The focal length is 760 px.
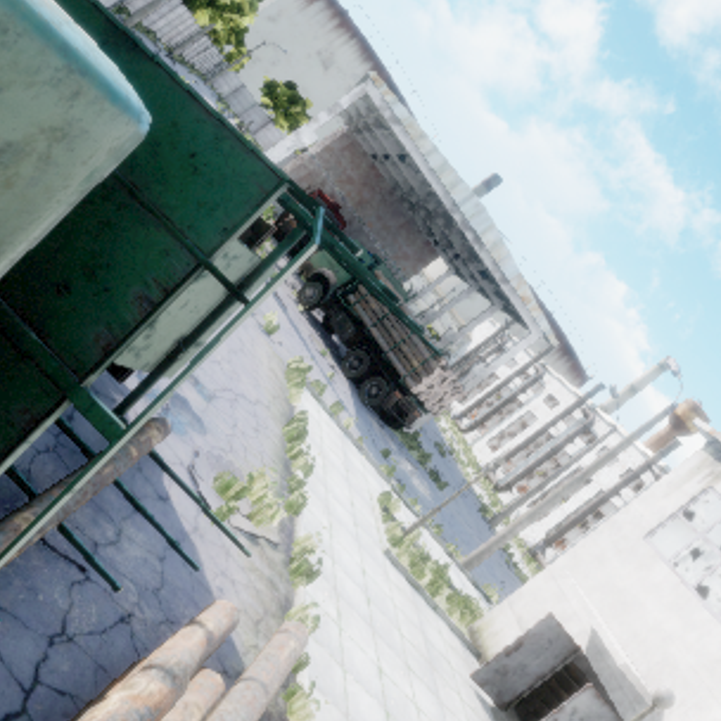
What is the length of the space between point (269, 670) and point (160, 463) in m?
3.67

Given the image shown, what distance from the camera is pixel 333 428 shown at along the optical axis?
2187cm

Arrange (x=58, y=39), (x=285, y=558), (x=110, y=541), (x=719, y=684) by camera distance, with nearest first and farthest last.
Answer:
1. (x=58, y=39)
2. (x=110, y=541)
3. (x=285, y=558)
4. (x=719, y=684)

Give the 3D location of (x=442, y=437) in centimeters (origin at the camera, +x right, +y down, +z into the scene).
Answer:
(621, 549, 5428)

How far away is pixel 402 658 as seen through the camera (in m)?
13.4

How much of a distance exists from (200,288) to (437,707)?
27.7 feet

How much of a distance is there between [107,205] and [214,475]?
7.57 meters

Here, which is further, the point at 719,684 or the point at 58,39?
the point at 719,684

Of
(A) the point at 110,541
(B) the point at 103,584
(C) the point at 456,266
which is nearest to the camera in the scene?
(B) the point at 103,584

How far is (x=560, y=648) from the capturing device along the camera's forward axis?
52.8 feet

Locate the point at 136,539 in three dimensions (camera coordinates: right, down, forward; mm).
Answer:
(-2252, 1876, 8603)

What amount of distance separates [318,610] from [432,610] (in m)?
6.71

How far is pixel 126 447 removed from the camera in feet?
28.8

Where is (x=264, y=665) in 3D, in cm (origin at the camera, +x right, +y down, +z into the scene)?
(-78, 271, 709)

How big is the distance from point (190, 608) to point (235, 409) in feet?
21.8

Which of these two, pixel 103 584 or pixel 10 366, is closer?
pixel 10 366

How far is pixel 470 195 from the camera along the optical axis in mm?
32174

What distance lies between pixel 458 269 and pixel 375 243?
6910 millimetres

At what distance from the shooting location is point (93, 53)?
3.47 meters

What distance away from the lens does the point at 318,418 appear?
69.0 ft

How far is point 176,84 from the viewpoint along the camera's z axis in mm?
4684

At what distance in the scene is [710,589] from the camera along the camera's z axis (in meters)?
19.5

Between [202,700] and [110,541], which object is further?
[110,541]
